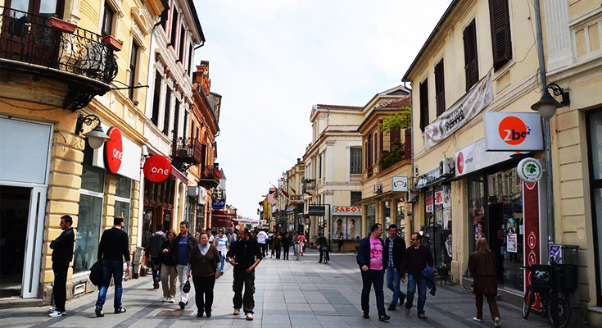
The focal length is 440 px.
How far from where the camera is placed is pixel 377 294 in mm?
8758

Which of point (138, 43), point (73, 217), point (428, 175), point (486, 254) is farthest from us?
point (428, 175)

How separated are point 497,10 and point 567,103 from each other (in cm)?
422

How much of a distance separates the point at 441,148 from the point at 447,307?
7145mm

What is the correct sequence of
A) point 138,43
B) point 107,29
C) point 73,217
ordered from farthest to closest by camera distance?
point 138,43
point 107,29
point 73,217

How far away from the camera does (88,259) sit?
11.9 metres

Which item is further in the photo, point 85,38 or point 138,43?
point 138,43

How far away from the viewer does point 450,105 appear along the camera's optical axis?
15352 millimetres

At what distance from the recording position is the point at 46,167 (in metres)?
9.61

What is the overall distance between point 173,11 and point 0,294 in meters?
13.6

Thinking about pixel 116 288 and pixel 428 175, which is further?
pixel 428 175

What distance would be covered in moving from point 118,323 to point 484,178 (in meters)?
10.2

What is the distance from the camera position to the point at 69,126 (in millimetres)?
10047

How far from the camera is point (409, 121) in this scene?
2355 centimetres

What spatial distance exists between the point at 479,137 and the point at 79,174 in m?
10.6

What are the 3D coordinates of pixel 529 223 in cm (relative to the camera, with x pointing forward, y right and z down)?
(974, 501, 130)

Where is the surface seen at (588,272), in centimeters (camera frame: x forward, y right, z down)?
(807, 522, 197)

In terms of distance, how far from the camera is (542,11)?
9.39 m

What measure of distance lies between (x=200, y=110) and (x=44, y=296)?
19.8 m

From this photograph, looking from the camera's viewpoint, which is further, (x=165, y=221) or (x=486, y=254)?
(x=165, y=221)

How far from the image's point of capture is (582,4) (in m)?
8.45

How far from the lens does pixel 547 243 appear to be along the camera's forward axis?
9.00 meters

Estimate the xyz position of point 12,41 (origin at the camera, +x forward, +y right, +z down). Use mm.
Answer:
(8711, -5647, -2398)
